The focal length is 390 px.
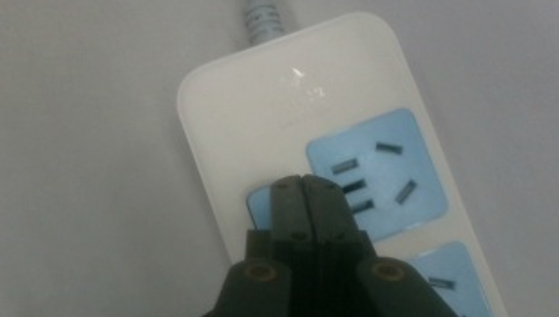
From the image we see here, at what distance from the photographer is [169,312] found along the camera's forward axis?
0.449 ft

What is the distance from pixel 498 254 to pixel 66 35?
179 millimetres

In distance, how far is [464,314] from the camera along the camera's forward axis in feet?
0.370

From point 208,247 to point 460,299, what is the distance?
0.083 metres

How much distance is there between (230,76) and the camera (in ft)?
0.386

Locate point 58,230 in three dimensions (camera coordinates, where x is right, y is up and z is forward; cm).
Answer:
(-8.0, -2.6, 13.8)

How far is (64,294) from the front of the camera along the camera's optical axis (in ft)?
0.445

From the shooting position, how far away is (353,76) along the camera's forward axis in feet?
0.393

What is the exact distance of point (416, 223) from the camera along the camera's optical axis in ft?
0.377

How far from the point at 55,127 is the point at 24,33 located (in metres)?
0.037

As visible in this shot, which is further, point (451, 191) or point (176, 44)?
point (176, 44)

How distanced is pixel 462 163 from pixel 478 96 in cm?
2.6

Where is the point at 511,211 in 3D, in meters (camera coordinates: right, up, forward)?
(0.086, -0.020, 0.147)

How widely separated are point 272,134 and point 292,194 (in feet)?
0.106

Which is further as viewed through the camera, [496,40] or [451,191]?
[496,40]

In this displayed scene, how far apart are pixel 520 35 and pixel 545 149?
4.4 centimetres

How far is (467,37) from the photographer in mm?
153

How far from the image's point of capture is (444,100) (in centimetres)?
15.0

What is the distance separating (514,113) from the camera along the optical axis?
0.151 meters

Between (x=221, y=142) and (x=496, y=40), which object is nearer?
(x=221, y=142)

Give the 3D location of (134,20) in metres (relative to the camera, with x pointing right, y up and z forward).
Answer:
(-0.054, 0.051, 0.147)
